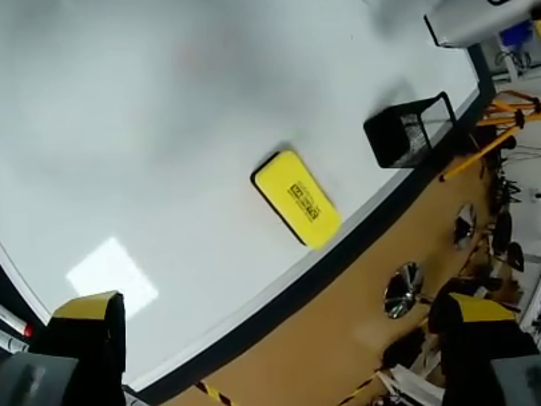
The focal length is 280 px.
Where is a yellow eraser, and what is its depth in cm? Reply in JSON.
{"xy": [283, 180], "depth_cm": 28.5}
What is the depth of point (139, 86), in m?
0.243
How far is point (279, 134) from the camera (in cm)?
31.0
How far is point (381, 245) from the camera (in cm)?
144.8
